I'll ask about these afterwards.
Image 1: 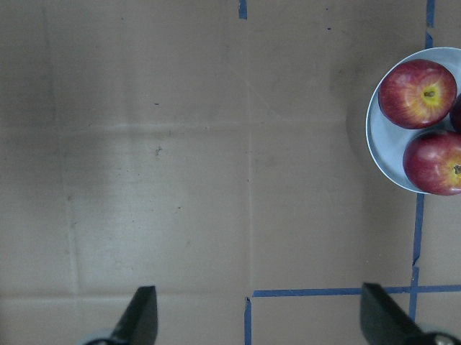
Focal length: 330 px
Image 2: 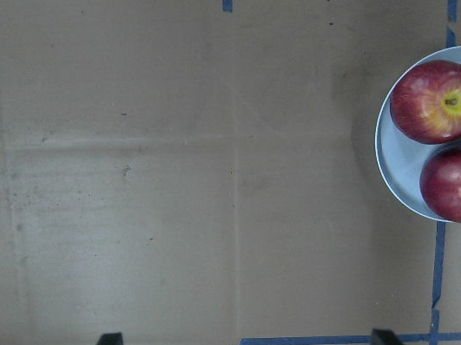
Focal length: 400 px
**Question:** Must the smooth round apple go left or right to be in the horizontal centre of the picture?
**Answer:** left

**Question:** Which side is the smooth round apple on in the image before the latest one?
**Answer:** right

